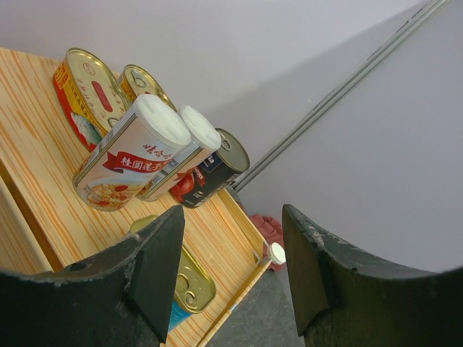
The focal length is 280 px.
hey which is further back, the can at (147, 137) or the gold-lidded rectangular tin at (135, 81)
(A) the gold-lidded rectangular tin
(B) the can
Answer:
A
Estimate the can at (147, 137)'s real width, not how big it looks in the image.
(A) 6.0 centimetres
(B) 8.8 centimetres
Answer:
A
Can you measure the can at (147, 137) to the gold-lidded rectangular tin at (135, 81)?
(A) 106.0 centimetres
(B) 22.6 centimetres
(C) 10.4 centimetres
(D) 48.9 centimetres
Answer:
B
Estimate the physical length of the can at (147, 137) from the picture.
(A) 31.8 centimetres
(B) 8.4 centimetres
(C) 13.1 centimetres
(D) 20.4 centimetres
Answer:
C
